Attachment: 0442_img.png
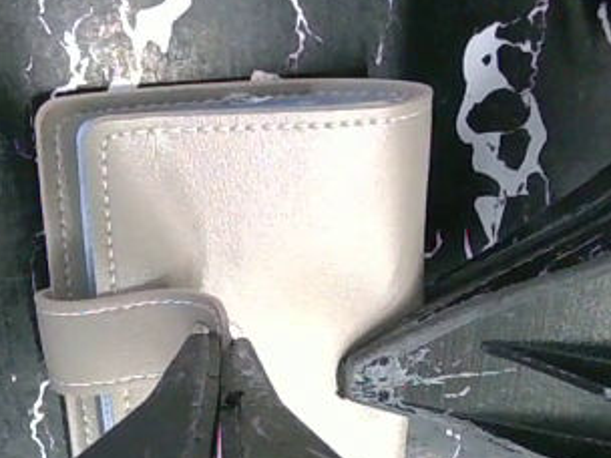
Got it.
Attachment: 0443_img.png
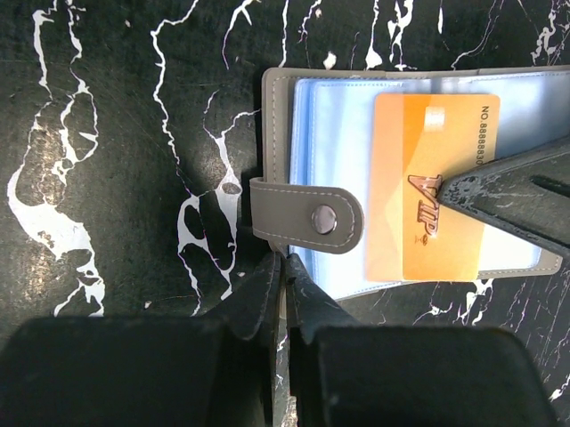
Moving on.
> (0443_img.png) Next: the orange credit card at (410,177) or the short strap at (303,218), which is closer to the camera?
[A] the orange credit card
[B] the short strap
B
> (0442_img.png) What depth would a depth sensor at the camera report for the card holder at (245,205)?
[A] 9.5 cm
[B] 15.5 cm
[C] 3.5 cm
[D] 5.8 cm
B
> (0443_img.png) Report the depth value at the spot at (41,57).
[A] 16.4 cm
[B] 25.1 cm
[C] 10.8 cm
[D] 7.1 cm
C
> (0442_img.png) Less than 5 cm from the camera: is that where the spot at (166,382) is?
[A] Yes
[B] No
B
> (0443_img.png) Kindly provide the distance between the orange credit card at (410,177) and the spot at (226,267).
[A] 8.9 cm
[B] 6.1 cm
A
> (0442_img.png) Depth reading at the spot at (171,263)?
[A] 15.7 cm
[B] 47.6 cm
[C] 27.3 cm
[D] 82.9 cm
A
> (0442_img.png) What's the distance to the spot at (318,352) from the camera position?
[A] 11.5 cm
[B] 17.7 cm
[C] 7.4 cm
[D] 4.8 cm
B
